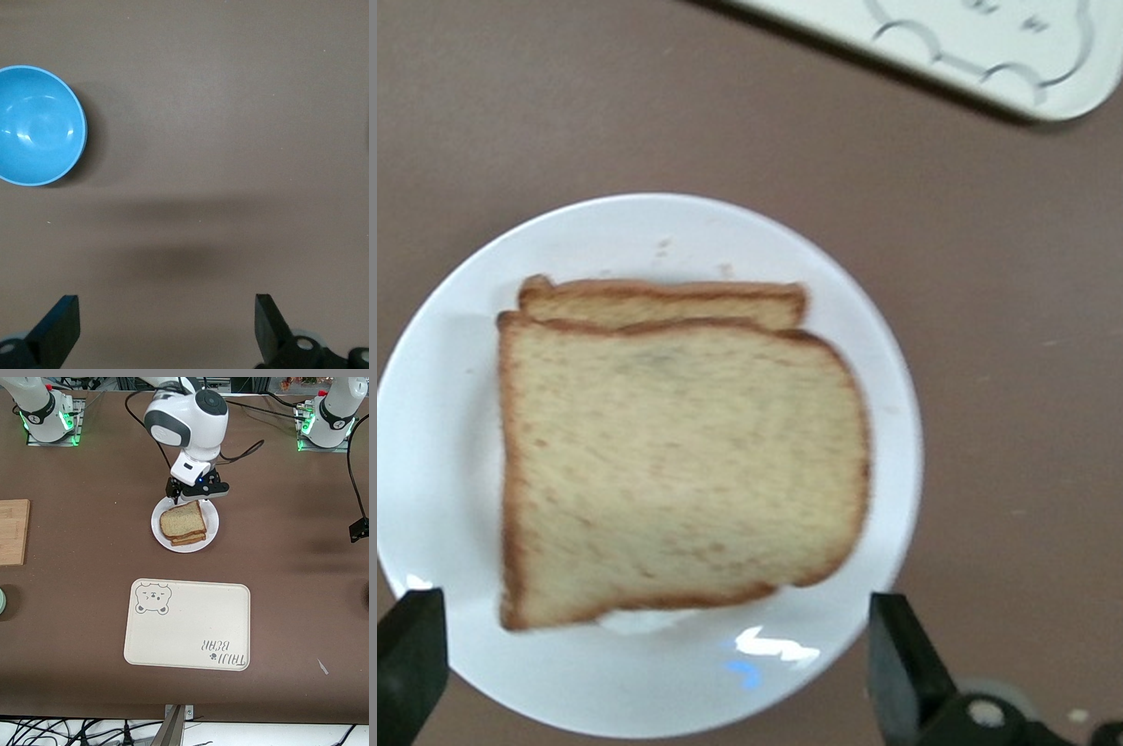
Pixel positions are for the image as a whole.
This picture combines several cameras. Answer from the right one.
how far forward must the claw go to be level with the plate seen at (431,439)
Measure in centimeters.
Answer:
Around 12.7 cm
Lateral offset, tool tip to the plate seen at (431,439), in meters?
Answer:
0.101 m to the left
